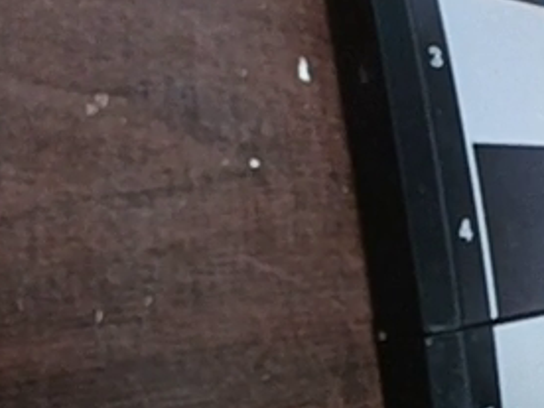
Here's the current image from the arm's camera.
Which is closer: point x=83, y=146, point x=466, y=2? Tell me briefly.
point x=83, y=146
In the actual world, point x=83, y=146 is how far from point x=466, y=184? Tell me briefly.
About 6.4 centimeters apart.
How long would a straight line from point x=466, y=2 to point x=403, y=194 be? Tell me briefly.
Best guess: 4.3 centimeters.
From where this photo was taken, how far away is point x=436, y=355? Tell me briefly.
Roughly 10.5 centimeters from the viewpoint.
